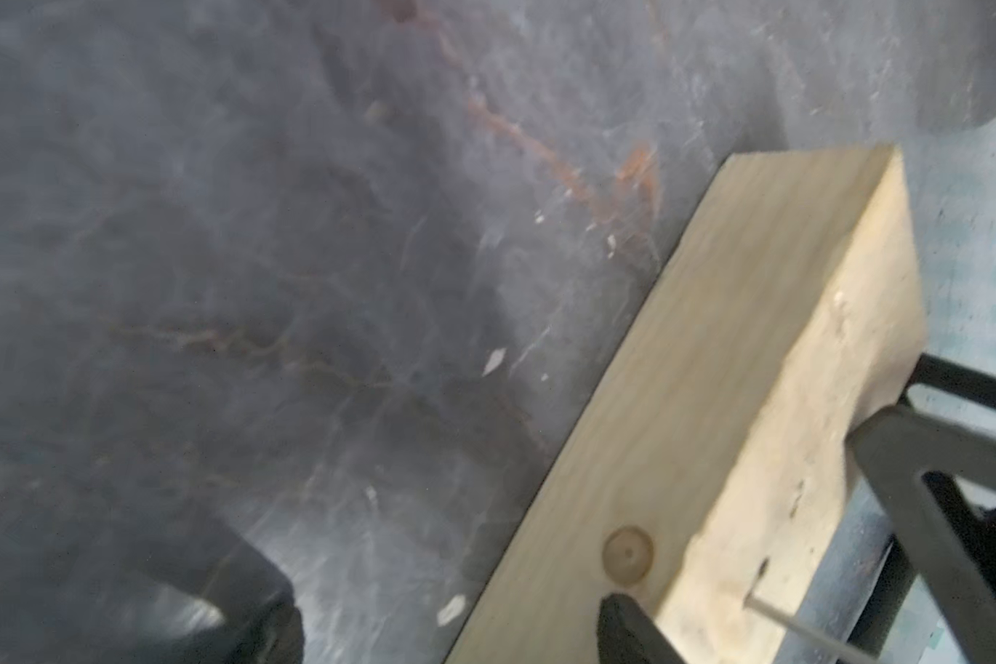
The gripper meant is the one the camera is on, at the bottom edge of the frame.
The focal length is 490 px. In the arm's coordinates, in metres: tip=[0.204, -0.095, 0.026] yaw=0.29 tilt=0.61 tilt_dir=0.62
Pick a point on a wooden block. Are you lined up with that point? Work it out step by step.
Wooden block: at (703, 472)
Going straight down, the gripper lands at: (404, 576)
Offset right in the image ≈ 0.054 m
Offset up in the image ≈ 0.024 m
Image right, in the arm's axes = (cos(yaw), sin(yaw)) = (cos(0.29), sin(0.29)) = (0.958, 0.286)
Image up, in the arm's axes = (-sin(yaw), cos(yaw)) = (-0.286, 0.958)
Move = offset right · image right + offset up · image up = 0.054 · (0.958, 0.286) + 0.024 · (-0.286, 0.958) = (0.045, 0.038) m
Target = tip + move = (0.204, -0.095) + (0.045, 0.038) = (0.249, -0.057) m
Length of the move = √(0.045² + 0.038²) = 0.059 m
Lined up (within 0.02 m)? 0.059 ≥ 0.02, so no
